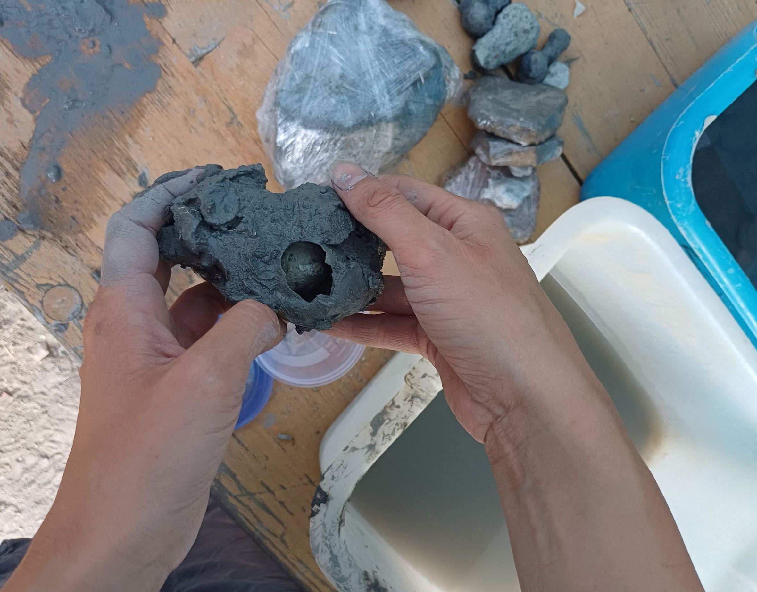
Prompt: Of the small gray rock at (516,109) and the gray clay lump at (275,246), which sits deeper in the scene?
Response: The small gray rock lies farther out.

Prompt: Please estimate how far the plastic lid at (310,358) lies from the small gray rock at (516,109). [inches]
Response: Roughly 9.5 inches.

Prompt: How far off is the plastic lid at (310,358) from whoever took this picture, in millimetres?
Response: It's about 477 millimetres away.

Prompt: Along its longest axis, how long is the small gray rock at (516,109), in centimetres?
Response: Best guess, 6.8 centimetres.

